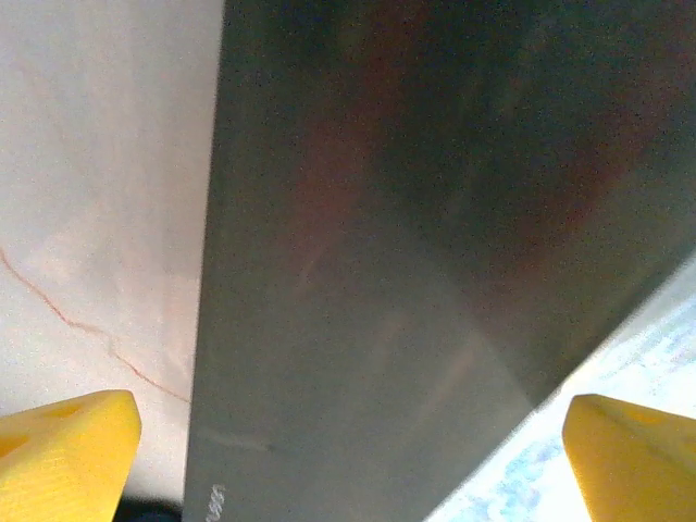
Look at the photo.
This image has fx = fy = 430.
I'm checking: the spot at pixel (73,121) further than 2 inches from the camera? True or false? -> True
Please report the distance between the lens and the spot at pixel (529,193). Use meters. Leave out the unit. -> 0.061
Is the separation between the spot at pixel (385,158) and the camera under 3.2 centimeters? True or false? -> False
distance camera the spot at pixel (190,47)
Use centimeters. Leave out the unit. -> 7.1
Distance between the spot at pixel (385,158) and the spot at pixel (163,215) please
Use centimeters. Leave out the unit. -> 5.5
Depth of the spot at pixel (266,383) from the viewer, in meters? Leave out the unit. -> 0.091
